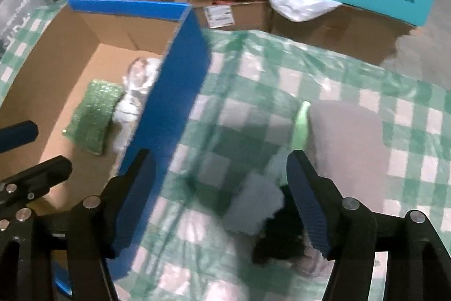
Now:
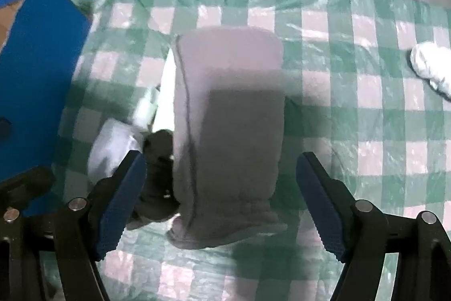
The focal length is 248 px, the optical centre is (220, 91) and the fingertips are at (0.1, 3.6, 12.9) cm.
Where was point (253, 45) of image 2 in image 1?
[366, 124]
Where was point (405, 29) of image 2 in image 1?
out of view
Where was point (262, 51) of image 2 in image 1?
[371, 131]
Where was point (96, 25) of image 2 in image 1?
[219, 67]
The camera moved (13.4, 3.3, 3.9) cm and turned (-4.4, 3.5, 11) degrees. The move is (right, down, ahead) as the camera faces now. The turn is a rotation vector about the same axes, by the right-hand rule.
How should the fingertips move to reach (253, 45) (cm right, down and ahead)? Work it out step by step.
Same point in image 1: (366, 124)
Lens distortion: too large to triangulate
Estimated depth ~ 24.1 cm
Right of the camera ~ 3.3 cm
Down from the camera ~ -4.6 cm
Offset = (right, down, depth) - fingertips = (3.3, -4.6, 24.1) - (0.1, 3.6, 12.9) = (3.2, -8.2, 11.2) cm
Between the fingers? no
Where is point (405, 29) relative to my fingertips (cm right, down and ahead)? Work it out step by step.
Same point in image 1: out of view, so can't triangulate
Estimated depth ~ 22.7 cm
Right of the camera ~ 21.9 cm
Down from the camera ~ -7.4 cm
Offset = (right, down, depth) - fingertips = (21.9, -7.4, 22.7) - (0.1, 3.6, 12.9) = (21.8, -11.0, 9.8) cm
Between the fingers? no
